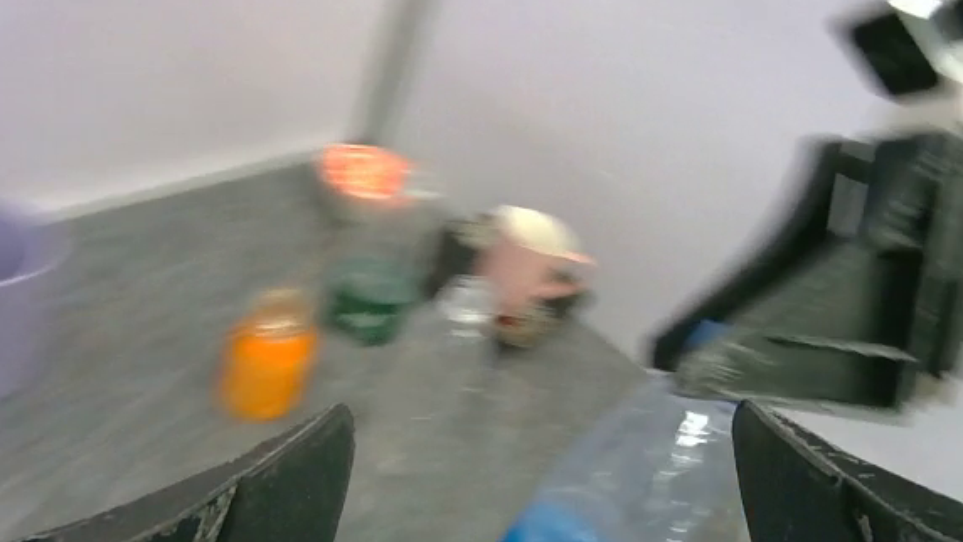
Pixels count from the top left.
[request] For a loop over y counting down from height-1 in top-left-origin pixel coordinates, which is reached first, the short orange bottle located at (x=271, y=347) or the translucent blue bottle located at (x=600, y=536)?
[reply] the translucent blue bottle
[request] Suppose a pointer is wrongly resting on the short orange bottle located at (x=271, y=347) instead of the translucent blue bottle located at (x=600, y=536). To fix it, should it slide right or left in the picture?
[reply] right
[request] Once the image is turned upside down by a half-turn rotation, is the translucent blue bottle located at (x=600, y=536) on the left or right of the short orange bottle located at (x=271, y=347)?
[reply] left
